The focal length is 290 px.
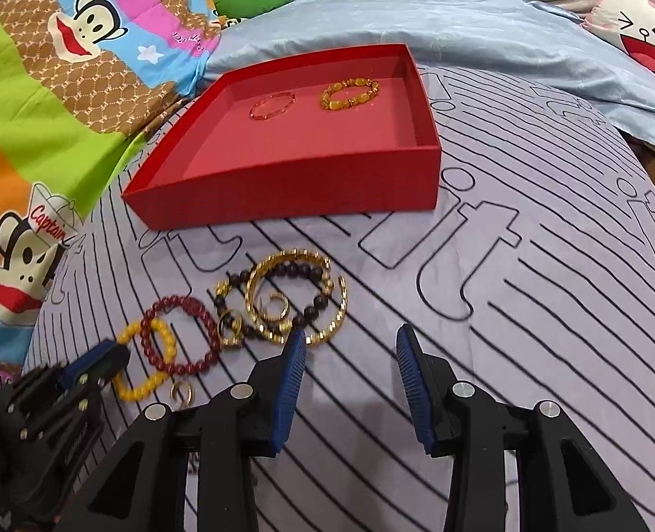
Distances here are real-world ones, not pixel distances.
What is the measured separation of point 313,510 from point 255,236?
17.4 centimetres

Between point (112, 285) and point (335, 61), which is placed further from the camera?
point (335, 61)

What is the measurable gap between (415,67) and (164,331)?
294 mm

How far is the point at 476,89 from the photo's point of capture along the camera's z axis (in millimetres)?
265

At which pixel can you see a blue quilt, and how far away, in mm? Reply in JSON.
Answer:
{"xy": [444, 51], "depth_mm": 347}

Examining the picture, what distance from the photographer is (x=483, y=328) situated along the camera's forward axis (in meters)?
0.137

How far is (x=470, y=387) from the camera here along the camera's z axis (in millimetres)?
73

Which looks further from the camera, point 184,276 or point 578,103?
point 578,103

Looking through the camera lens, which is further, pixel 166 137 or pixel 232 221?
pixel 166 137

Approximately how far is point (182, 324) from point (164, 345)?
0.066ft

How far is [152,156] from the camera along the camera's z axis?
0.223 meters

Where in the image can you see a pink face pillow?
(645, 32)

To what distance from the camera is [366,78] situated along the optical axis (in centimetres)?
30.8

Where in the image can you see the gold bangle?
(296, 295)

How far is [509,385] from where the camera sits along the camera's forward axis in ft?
0.386

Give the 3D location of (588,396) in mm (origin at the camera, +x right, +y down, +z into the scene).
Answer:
(135, 71, 98)

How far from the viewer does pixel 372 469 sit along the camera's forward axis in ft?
0.374

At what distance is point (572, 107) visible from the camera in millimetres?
231

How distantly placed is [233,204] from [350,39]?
0.385m

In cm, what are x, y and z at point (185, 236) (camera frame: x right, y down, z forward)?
(-11.6, -2.4, 22.2)
